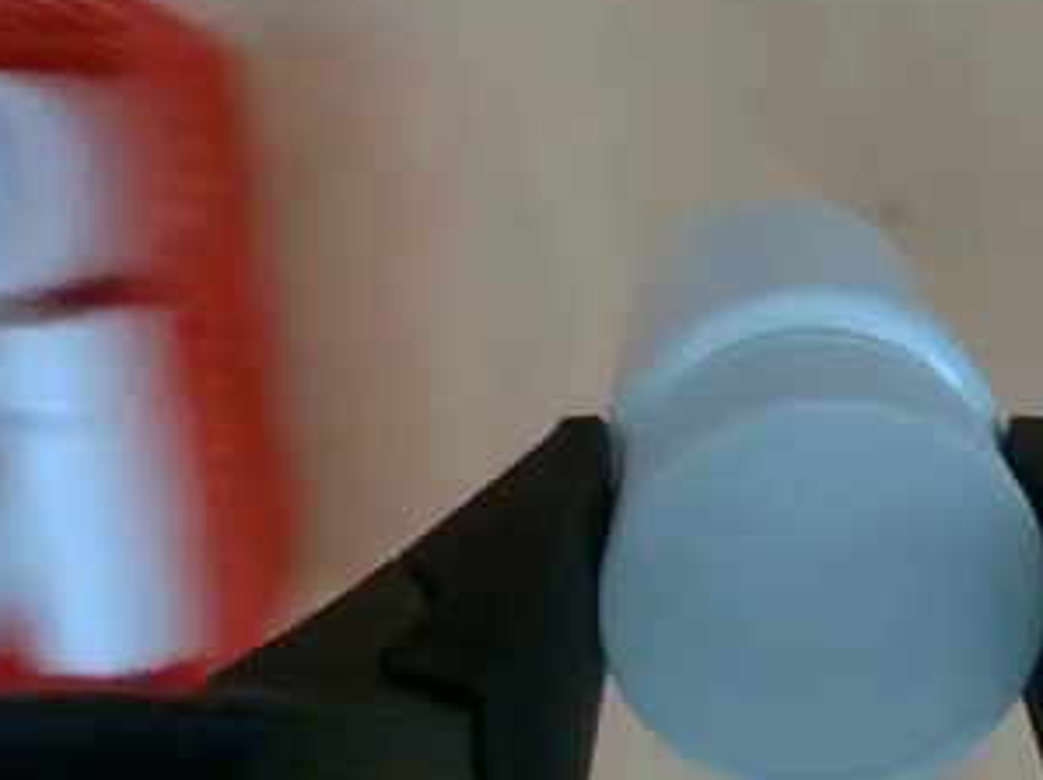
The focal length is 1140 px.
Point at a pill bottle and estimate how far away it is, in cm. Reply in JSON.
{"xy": [813, 540], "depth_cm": 8.7}
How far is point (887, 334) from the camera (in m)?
0.10
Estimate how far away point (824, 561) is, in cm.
8.7
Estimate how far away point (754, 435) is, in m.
0.09
